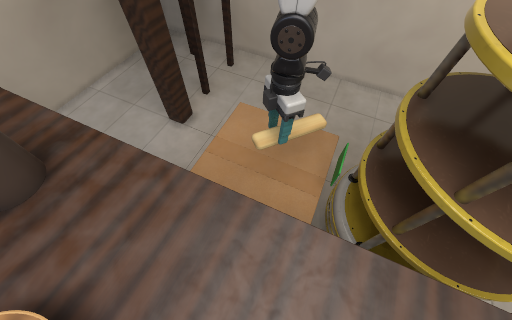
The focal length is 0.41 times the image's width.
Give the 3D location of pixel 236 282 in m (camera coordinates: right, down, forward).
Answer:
(-0.027, 0.169, 0.307)

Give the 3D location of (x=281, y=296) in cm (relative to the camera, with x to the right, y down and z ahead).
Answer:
(3.4, 18.3, 29.9)

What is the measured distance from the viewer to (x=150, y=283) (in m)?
0.304

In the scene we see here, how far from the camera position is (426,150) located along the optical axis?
0.500 m

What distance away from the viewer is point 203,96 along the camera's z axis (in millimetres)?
1552

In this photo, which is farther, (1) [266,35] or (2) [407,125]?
(1) [266,35]

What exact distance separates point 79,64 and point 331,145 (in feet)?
5.500

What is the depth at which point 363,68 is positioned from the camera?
5.127 feet

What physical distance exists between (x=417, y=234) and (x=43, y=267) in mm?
816

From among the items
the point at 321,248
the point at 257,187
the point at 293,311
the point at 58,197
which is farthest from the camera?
the point at 257,187

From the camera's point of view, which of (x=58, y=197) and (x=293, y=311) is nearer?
(x=293, y=311)

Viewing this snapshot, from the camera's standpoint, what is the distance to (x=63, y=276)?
1.002 feet

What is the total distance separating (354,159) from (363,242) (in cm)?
61.0

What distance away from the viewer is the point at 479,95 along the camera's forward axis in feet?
1.987

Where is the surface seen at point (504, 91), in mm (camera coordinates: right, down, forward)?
(688, -190, 617)

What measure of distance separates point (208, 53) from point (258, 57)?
0.413 metres

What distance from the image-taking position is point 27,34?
1.183m

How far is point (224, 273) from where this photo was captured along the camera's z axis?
312 millimetres

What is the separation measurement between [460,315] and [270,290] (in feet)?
0.822

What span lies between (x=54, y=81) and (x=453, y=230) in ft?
6.783

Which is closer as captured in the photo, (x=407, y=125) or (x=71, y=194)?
(x=71, y=194)

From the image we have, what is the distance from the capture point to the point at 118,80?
162.1cm

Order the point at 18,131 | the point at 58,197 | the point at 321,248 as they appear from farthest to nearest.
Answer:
the point at 18,131, the point at 58,197, the point at 321,248
